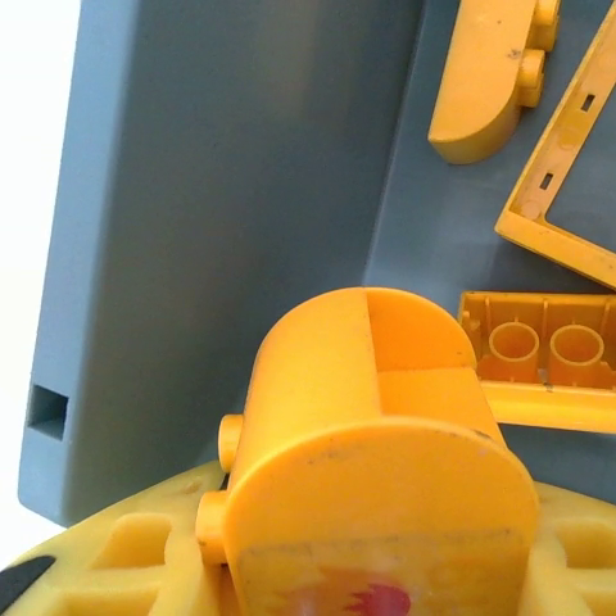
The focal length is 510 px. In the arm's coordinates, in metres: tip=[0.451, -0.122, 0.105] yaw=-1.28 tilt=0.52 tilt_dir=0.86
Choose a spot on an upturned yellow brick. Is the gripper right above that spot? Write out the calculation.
Upturned yellow brick: pixel (556, 366)
Spot straight below the gripper: (366, 500)
Gap right in the image: about 0.036 m
Gap up in the image: about 0.019 m
Image right, in the arm's axes = (cos(yaw), sin(yaw)) = (cos(-1.28), sin(-1.28)) = (0.287, -0.958)
Image up, in the arm's axes = (-sin(yaw), cos(yaw)) = (0.958, 0.287)
Move = gap right * image right + gap up * image up = 0.036 * (0.287, -0.958) + 0.019 * (0.958, 0.287) = (0.029, -0.029) m
Goal = tip + move = (0.451, -0.122) + (0.029, -0.029) = (0.480, -0.151) m
Length of the move = sqrt(0.029^2 + (-0.029)^2) = 0.041 m
Lined up (within 0.02 m)? 0.041 >= 0.02, so no
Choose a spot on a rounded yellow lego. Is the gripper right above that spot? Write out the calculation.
Rounded yellow lego: pixel (370, 449)
Spot straight below the gripper: (366, 500)
Gap right in the image: about 0.010 m
Gap up in the image: about 0.020 m
Image right, in the arm's axes = (cos(yaw), sin(yaw)) = (cos(-1.28), sin(-1.28)) = (0.287, -0.958)
Image up, in the arm's axes = (-sin(yaw), cos(yaw)) = (0.958, 0.287)
Move = gap right * image right + gap up * image up = 0.010 * (0.287, -0.958) + 0.020 * (0.958, 0.287) = (0.022, -0.004) m
Goal = tip + move = (0.451, -0.122) + (0.022, -0.004) = (0.473, -0.126) m
Length of the move = sqrt(0.022^2 + (-0.004)^2) = 0.022 m
Lined up (within 0.02 m)? 0.022 >= 0.02, so no
